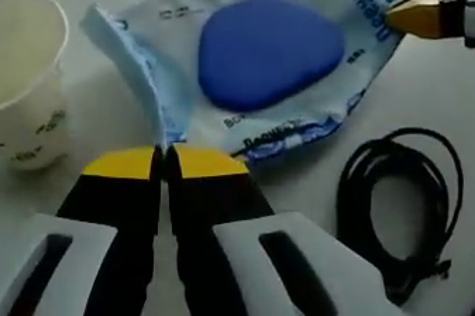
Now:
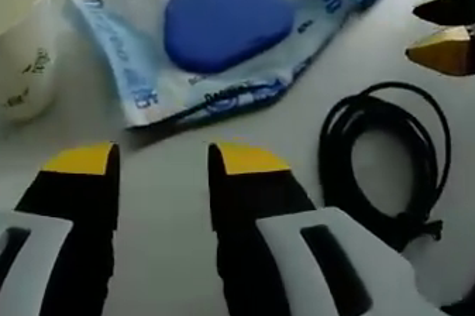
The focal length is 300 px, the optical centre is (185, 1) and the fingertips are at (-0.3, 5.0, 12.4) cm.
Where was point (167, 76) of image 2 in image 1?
[199, 117]
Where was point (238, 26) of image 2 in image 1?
[282, 55]
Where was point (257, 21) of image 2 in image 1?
[303, 50]
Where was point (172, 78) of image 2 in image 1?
[205, 119]
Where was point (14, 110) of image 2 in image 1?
[25, 163]
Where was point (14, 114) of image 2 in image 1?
[25, 166]
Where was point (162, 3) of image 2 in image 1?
[198, 27]
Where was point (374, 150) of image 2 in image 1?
[392, 196]
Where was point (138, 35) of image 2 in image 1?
[169, 66]
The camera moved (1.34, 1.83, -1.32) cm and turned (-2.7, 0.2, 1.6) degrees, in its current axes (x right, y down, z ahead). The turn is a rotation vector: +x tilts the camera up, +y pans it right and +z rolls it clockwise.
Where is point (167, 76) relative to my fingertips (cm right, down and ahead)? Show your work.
In image 1: (199, 117)
Lens distortion: too large to triangulate
Estimated depth ≈ 16.4 cm
Right of the camera = (x - centre x) * depth / focal length = (167 - 185) * 16.4 / 300 = -1.0 cm
Down from the camera = (y - centre y) * depth / focal length = (76 - 1) * 16.4 / 300 = 4.1 cm
Offset = (right, down, depth) - fingertips = (-1.0, 4.1, 16.4) - (-0.3, 5.0, 12.4) = (-0.7, -0.9, 4.0) cm
Between the fingers? no
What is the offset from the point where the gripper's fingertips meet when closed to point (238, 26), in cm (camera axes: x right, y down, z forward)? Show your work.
In image 1: (282, 55)
Lens distortion: too large to triangulate
Estimated depth ≈ 19.4 cm
Right of the camera = (x - centre x) * depth / focal length = (238 - 185) * 19.4 / 300 = 3.4 cm
Down from the camera = (y - centre y) * depth / focal length = (26 - 1) * 19.4 / 300 = 1.6 cm
Offset = (right, down, depth) - fingertips = (3.4, 1.6, 19.4) - (-0.3, 5.0, 12.4) = (3.7, -3.4, 7.0) cm
Between the fingers? no
